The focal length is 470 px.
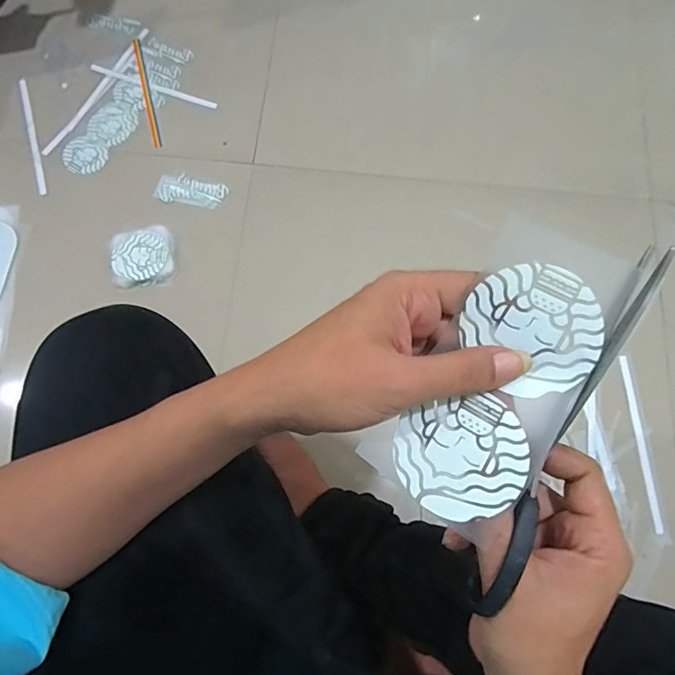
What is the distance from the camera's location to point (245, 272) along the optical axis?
0.653m

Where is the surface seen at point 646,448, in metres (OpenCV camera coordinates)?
(0.400, 0.144, 0.601)

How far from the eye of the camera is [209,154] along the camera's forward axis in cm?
71.2

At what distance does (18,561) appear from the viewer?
11.03 inches

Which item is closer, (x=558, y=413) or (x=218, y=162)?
(x=558, y=413)

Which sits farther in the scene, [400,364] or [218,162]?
[218,162]

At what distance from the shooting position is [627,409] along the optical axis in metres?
0.615

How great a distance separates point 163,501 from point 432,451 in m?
0.175

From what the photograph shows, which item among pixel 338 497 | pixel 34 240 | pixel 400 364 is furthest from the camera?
pixel 34 240

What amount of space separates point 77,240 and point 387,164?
47.3 cm

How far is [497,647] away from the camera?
24.1 centimetres

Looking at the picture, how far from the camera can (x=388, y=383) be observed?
0.226 metres

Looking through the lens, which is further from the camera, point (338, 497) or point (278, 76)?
point (278, 76)

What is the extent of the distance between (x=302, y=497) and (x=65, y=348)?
28.0cm

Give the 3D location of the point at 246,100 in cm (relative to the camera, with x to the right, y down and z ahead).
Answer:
(-14.4, -37.4, 73.3)

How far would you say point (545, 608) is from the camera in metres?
0.232

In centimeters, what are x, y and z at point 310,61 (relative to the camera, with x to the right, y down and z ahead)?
(-4.4, -45.3, 76.2)

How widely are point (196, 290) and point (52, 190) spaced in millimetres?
273

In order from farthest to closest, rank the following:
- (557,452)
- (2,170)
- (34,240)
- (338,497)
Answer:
(2,170) → (34,240) → (338,497) → (557,452)

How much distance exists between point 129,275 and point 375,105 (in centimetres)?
46.8

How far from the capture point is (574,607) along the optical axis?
0.778 feet

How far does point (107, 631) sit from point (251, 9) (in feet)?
2.946

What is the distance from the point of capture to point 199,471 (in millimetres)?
280
